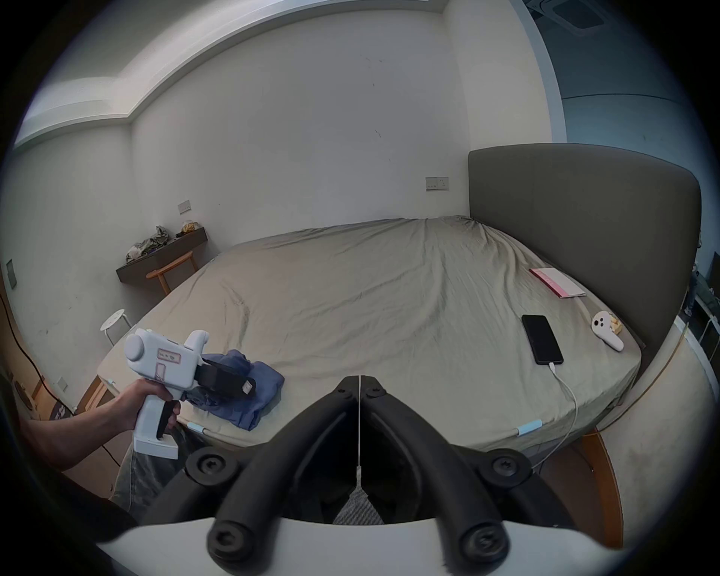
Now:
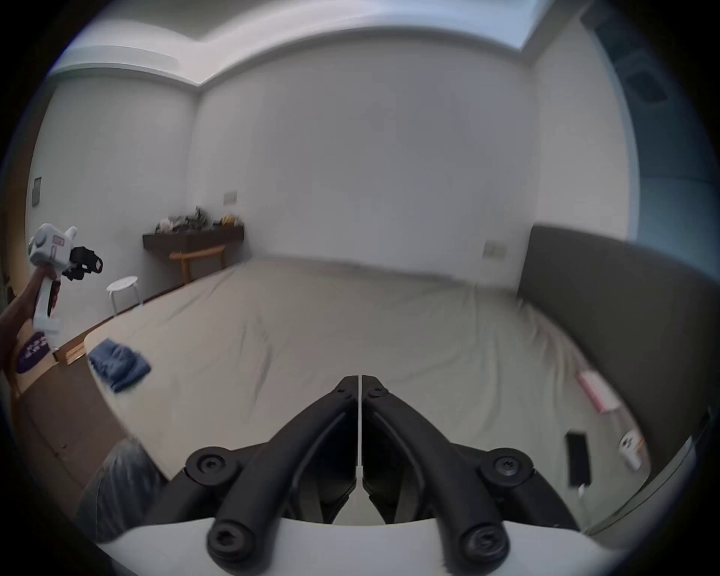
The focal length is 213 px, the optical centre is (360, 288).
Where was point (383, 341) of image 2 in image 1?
[337, 279]
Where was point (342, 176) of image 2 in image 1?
[278, 154]
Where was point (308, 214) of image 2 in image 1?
[257, 198]
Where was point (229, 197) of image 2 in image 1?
[184, 207]
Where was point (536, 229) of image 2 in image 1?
[472, 155]
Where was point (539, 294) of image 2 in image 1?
[487, 212]
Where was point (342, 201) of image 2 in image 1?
[284, 177]
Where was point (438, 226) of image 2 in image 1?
[377, 174]
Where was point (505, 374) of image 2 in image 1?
[451, 280]
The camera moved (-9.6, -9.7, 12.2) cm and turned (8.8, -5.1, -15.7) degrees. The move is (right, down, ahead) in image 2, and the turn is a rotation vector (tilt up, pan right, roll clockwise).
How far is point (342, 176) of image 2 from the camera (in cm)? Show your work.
Same point in image 1: (278, 154)
Lens distortion: too large to triangulate
Depth ~ 134.9 cm
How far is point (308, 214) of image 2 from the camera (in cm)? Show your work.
Same point in image 1: (257, 198)
Lens distortion: too large to triangulate
Depth ~ 148.8 cm
